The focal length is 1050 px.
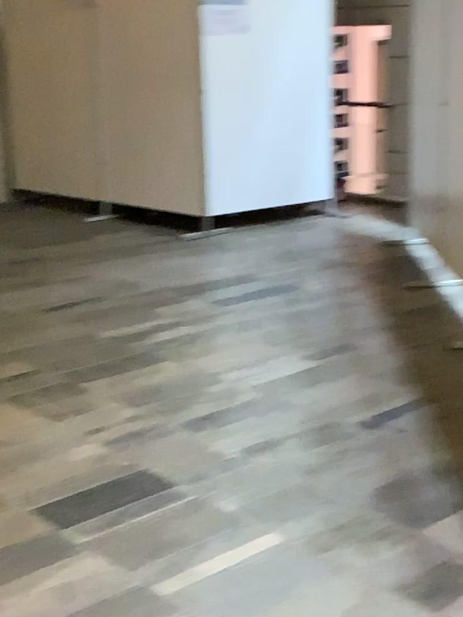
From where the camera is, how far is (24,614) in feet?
9.16

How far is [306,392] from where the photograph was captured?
4.38 metres

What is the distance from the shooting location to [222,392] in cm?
441

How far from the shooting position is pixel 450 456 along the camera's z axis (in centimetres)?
372

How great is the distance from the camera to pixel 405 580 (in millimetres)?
2888

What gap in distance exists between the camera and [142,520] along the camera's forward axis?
3.30 m

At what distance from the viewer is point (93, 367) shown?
4.73 meters
